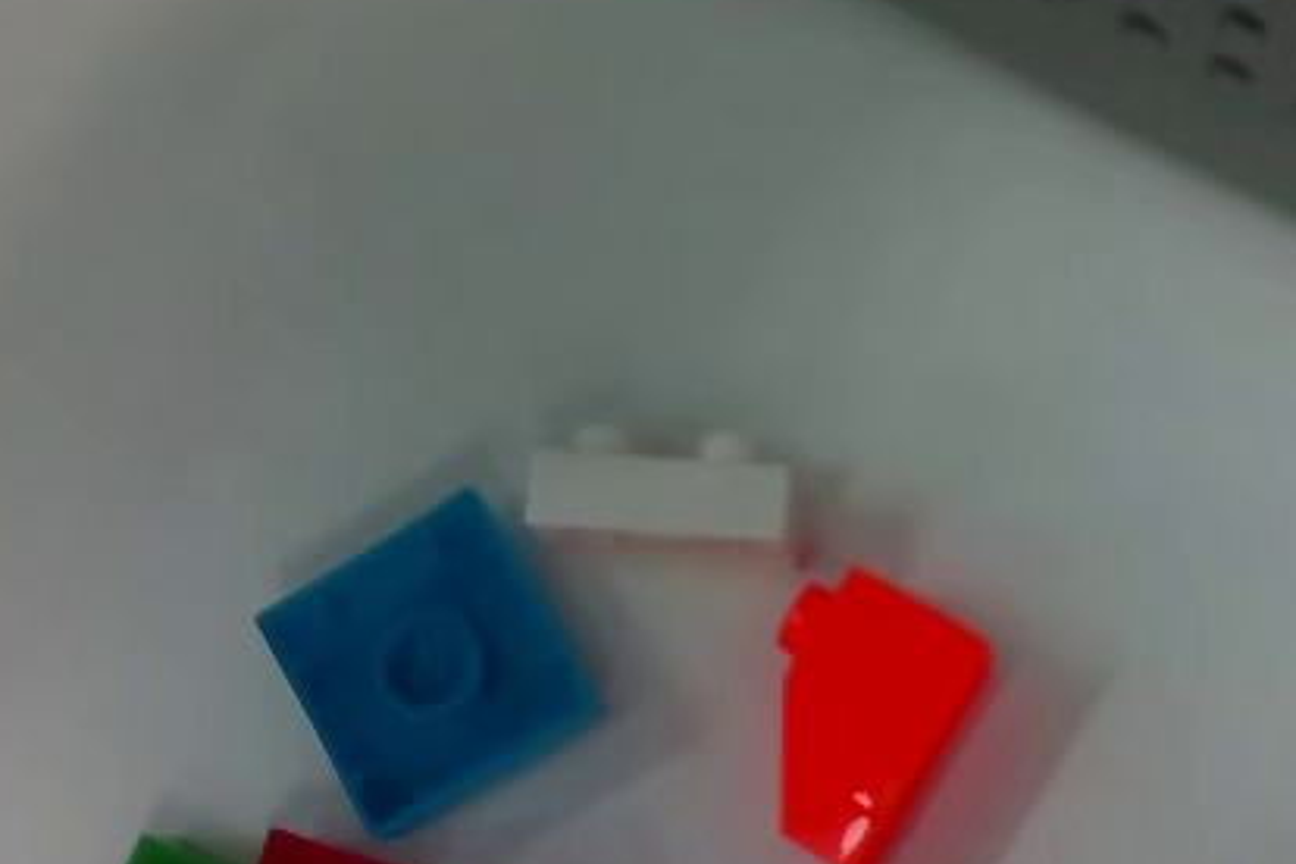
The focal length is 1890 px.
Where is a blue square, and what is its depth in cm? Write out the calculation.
Pixel: (433, 665)
Edges: (317, 729), (542, 599)
Span in the image = √((542 - 317)² + (729 - 599)²) = 260 px
Real span ≈ 3.2 cm
Depth = focal length × real span / span in the image = 1890 × 3.2 / 260 = 23.3 cm
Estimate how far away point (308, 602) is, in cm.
23.4
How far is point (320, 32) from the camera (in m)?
0.259
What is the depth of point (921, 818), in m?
0.228
